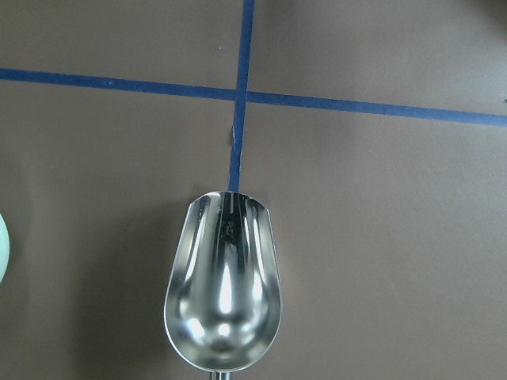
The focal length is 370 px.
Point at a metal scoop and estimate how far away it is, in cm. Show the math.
Pixel: (223, 313)
Edge pixels: (170, 276), (279, 295)
Span in pixels = sqrt((279 - 170)^2 + (295 - 276)^2) = 111 px
Actual span: about 9.6 cm
Depth = focal length * actual span / span in pixels = 370 * 9.6 / 111 = 32.0 cm
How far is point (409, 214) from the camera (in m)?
0.353
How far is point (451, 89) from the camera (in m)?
0.352
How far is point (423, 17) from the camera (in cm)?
34.9
